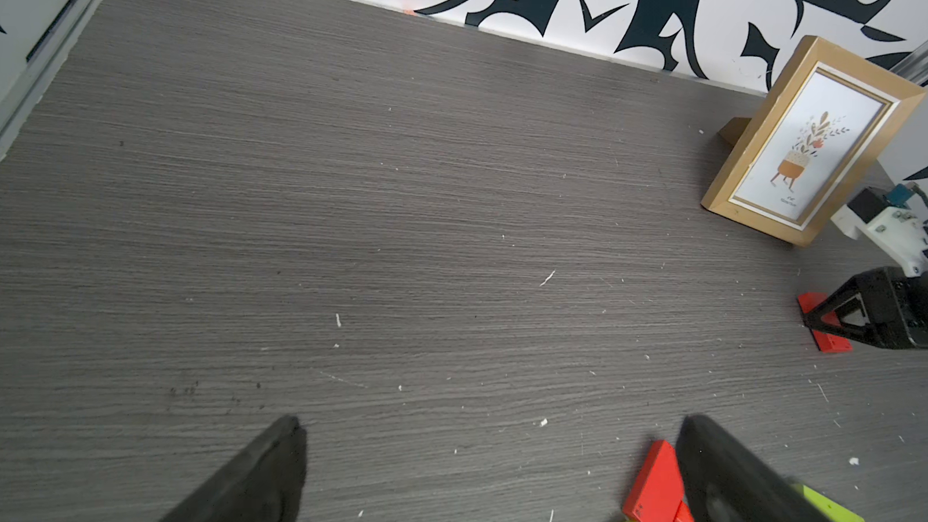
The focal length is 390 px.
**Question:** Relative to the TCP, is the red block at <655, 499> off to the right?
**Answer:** Yes.

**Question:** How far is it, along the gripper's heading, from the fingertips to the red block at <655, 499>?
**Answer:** About 107 millimetres along the axis.

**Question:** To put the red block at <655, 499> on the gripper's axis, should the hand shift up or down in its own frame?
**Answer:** Shift down.

